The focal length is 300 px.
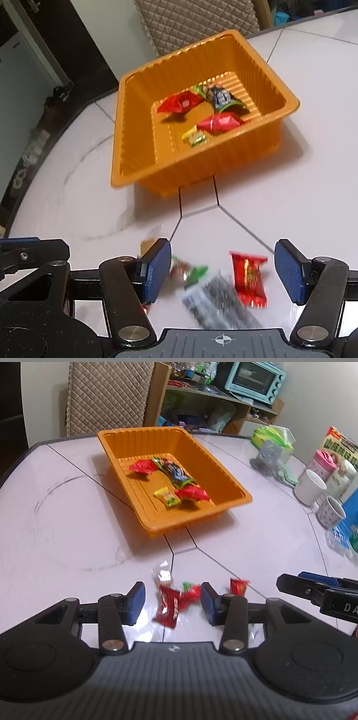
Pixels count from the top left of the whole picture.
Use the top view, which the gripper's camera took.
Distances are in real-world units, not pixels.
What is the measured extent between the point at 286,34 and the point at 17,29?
3.036 metres

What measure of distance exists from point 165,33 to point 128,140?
0.878 metres

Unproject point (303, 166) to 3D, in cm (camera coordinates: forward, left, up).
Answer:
(31.6, -13.6, 1.4)

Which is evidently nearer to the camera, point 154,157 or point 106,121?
point 154,157

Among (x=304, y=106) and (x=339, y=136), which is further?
(x=304, y=106)

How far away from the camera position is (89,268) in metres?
0.358

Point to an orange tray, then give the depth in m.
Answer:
(126, 151), 0.372 m

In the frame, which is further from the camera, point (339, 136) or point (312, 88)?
point (312, 88)

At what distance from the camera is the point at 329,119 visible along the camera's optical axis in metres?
0.342

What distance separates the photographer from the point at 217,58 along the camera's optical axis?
49.0 cm

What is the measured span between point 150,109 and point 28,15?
3.025 m

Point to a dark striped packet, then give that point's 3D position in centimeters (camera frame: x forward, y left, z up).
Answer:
(215, 302), at (23.9, -2.8, -10.3)

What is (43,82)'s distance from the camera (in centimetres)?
282.5

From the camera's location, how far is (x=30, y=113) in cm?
255.7

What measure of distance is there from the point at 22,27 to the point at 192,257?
10.528 feet

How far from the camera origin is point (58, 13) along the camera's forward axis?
2.582m

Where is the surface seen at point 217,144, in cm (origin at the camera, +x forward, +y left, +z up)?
(29.7, -3.8, 3.4)

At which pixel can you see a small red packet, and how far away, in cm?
[248, 277], 24.4 cm

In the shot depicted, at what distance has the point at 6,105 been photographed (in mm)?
2264

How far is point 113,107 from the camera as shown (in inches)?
23.99
